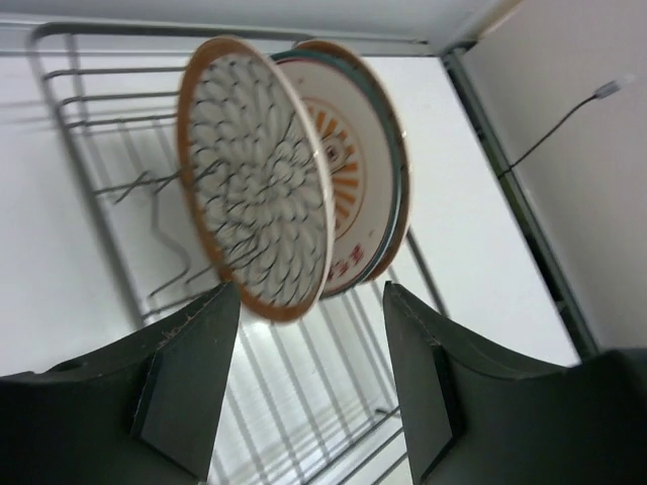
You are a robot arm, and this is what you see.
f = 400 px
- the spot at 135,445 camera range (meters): 0.069
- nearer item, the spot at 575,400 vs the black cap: black cap not found
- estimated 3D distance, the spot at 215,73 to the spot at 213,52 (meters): 0.016
